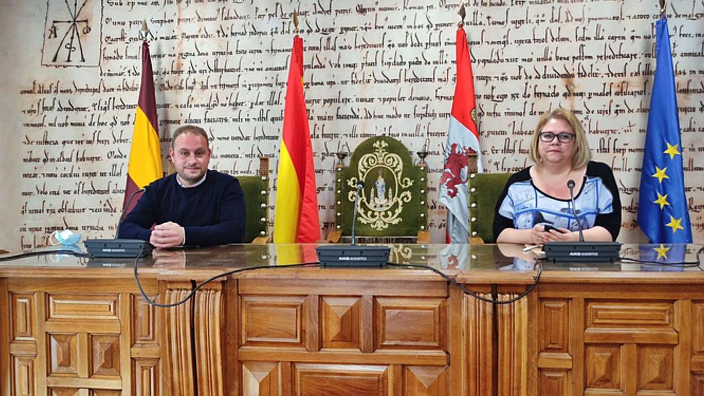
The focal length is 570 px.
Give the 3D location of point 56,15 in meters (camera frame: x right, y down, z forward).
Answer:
(-2.21, -1.37, 4.26)

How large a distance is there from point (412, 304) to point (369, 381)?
25 centimetres

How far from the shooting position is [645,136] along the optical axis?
12.2 ft

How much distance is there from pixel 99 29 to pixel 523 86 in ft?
10.2

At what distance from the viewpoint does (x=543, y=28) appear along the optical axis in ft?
12.7

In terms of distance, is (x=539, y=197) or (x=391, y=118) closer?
(x=539, y=197)

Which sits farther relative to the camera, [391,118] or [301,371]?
[391,118]

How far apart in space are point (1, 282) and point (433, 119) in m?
2.88

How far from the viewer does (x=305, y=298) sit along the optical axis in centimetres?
166

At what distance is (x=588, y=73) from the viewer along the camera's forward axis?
383cm

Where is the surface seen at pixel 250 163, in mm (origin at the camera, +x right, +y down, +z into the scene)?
(-747, -256, 4185)

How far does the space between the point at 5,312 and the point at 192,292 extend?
2.11 feet

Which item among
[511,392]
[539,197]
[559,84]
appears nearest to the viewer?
[511,392]

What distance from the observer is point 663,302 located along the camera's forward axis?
154 centimetres

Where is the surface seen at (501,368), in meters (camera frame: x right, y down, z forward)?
(0.40, 0.46, 1.54)

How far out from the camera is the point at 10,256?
2.05 metres

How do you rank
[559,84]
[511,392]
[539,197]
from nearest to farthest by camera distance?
[511,392] < [539,197] < [559,84]

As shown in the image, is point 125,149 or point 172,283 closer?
point 172,283

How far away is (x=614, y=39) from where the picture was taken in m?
3.80

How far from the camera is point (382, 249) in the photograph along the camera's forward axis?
1.72m

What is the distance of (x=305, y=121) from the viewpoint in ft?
12.7

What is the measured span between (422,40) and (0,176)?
10.8ft

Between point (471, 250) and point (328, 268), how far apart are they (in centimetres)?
71
